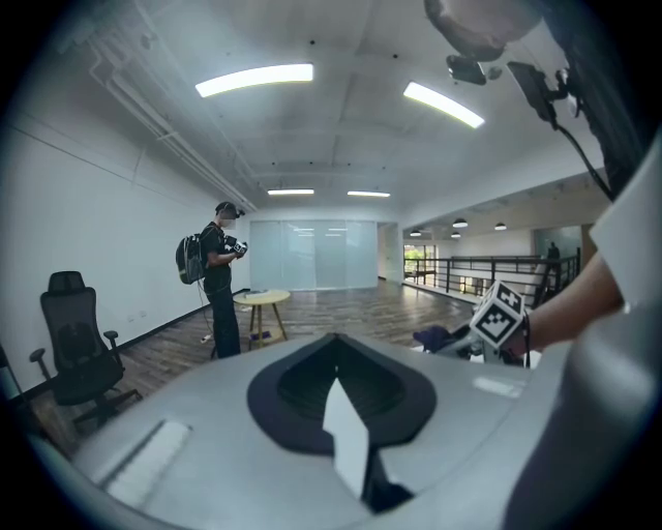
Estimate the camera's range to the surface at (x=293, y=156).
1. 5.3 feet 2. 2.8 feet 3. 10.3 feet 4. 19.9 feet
3
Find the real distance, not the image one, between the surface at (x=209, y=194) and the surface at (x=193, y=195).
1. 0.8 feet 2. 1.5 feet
2
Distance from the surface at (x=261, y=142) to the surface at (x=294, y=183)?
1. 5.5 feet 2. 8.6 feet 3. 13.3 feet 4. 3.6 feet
1
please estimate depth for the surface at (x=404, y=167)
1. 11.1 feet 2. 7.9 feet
1
